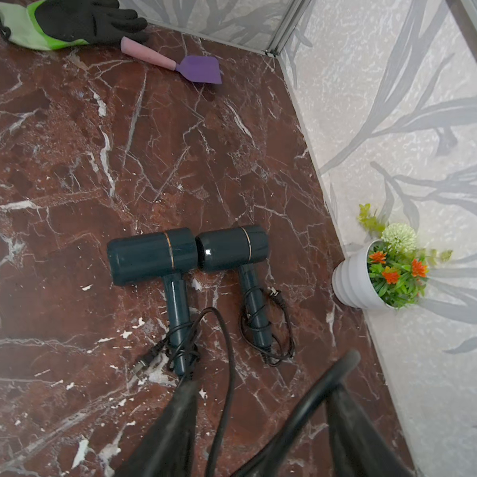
Left of the end effector or right of it, where's the hair dryer at pixel 150,255? Answer in a sentence.
Answer:
For the hair dryer at pixel 150,255, it's left.
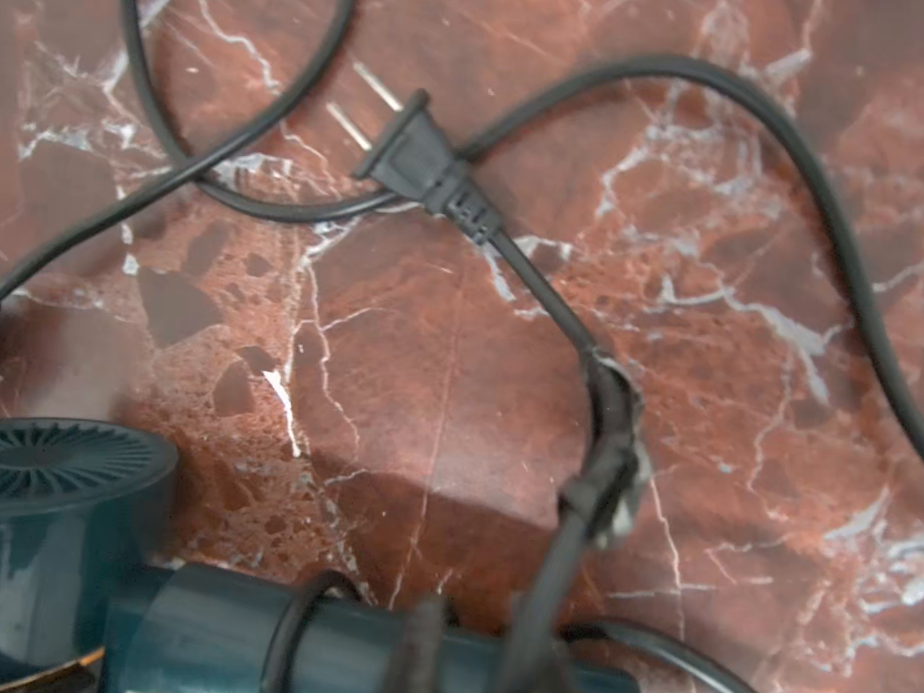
Left of the end effector or right of it, where's the plug at pixel 412,159? Answer in a sentence.
Answer:
For the plug at pixel 412,159, it's left.
